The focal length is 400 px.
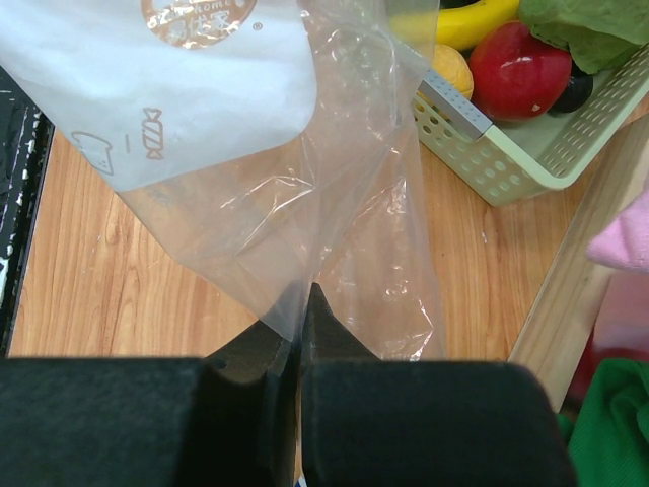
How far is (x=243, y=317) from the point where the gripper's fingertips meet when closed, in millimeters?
159

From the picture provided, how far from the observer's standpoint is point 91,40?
0.255ft

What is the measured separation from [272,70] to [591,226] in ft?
1.06

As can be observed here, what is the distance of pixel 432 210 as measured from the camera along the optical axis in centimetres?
33.2

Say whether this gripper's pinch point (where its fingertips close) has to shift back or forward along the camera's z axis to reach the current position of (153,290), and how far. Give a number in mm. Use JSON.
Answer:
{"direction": "forward", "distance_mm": 141}

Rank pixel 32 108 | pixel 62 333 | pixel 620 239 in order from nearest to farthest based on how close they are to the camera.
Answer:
pixel 620 239 < pixel 62 333 < pixel 32 108

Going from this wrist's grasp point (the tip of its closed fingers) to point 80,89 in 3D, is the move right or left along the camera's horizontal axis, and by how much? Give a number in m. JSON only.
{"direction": "left", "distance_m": 0.042}

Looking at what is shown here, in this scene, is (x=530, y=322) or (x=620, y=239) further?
(x=530, y=322)

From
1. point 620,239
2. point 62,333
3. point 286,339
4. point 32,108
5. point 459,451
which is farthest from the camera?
point 32,108

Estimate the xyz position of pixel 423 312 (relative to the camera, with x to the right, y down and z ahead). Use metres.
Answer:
(0.079, 0.056, 0.307)

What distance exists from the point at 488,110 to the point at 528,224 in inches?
4.11

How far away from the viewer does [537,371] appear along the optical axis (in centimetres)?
27.5

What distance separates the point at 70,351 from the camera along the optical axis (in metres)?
0.28

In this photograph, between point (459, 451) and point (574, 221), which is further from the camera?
point (574, 221)

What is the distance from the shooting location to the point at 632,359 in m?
0.24

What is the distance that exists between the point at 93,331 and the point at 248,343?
0.804 ft

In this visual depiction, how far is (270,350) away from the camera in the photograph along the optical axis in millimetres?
83

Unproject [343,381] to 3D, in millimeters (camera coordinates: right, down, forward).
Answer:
(2, 12, 32)

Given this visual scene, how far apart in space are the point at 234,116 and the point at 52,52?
3.7 cm

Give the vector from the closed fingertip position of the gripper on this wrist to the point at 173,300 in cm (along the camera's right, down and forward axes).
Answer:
(-10.3, 2.5, 14.2)

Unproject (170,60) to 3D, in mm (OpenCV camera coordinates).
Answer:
(-31, -37, 79)

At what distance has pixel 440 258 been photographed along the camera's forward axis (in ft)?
1.06

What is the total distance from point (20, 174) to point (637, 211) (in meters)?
0.37

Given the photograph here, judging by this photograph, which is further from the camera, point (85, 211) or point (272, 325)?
point (85, 211)

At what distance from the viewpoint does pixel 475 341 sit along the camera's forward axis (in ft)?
1.03

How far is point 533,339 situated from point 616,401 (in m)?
0.07

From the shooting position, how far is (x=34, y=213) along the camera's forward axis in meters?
0.29
